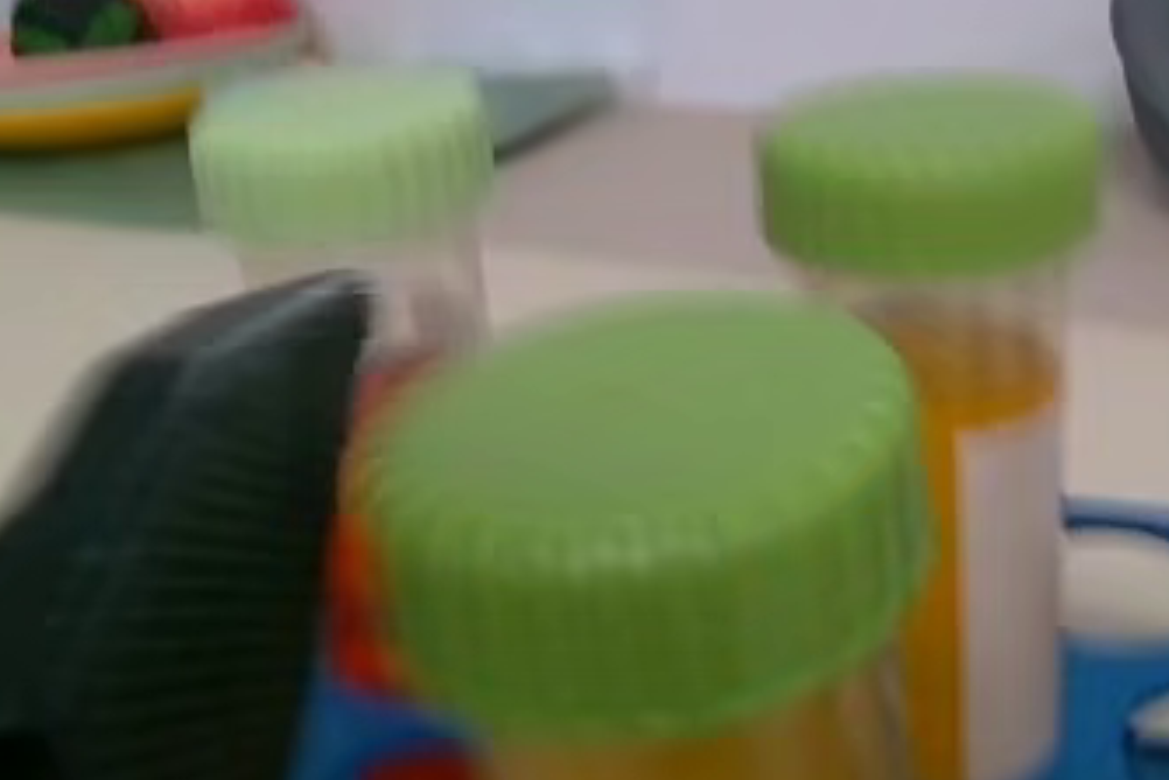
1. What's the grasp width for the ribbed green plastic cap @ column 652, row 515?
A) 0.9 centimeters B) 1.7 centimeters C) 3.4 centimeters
C
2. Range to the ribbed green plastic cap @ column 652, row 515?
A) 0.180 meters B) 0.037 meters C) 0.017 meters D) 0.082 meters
D
